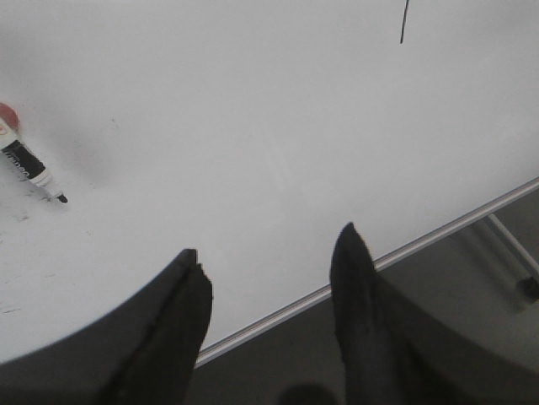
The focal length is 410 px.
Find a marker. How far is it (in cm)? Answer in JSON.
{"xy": [30, 166], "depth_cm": 29.6}
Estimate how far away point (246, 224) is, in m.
0.411
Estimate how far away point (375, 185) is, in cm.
45.4
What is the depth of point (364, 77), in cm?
39.9
